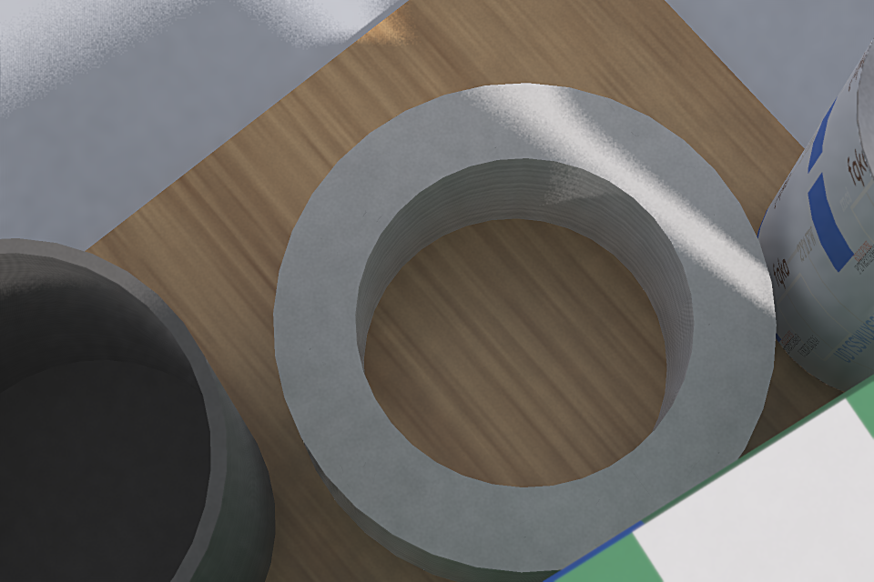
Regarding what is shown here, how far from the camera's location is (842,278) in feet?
1.219

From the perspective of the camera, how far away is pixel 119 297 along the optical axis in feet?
1.166

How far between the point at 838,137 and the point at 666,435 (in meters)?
0.079

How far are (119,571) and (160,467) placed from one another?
27 mm

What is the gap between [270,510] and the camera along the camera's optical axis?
419 millimetres

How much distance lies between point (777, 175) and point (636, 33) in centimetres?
5.3

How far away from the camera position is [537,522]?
15.04 inches

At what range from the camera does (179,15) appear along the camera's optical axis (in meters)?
0.467

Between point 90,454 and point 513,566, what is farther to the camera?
point 90,454

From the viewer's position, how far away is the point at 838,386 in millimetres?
431

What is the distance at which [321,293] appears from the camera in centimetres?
39.5

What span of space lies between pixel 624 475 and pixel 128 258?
143 mm

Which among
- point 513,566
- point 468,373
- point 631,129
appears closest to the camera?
point 513,566

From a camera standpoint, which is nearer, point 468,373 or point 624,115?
point 624,115

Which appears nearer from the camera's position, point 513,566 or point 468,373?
point 513,566

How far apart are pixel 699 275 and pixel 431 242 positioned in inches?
3.15

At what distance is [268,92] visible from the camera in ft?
1.513

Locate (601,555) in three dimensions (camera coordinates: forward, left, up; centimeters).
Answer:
(23.6, -2.2, -3.6)

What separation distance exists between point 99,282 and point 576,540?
11.7cm

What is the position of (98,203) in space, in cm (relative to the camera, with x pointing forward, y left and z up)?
(45.4, 8.7, 2.3)

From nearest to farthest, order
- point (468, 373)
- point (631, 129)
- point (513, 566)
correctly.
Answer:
point (513, 566) → point (631, 129) → point (468, 373)

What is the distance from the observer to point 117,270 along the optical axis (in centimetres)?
34.0

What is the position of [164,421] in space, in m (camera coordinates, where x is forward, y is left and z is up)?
(0.432, 0.067, -0.032)
